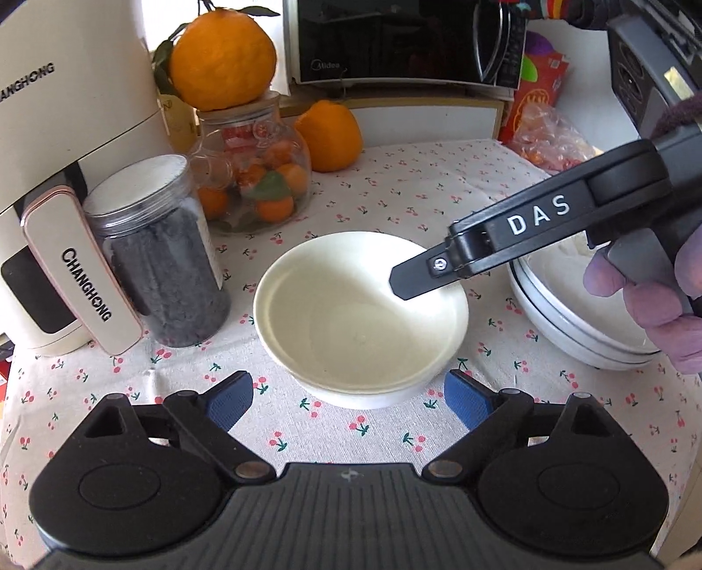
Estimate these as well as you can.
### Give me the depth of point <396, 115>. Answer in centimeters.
49.2

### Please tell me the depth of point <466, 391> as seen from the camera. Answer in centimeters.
11.1

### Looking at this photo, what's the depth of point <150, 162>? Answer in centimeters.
17.4

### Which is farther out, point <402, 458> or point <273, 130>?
point <273, 130>

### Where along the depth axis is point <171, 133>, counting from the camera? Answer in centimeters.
31.5

